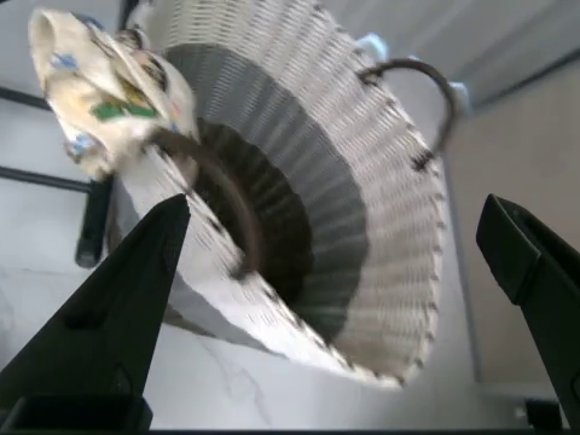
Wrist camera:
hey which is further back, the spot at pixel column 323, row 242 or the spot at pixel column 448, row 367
The spot at pixel column 448, row 367
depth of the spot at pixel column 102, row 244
691mm
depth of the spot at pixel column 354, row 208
615mm
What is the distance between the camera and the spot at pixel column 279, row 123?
643mm
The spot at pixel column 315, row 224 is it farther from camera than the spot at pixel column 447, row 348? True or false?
False
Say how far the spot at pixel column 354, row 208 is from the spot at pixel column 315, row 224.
108mm
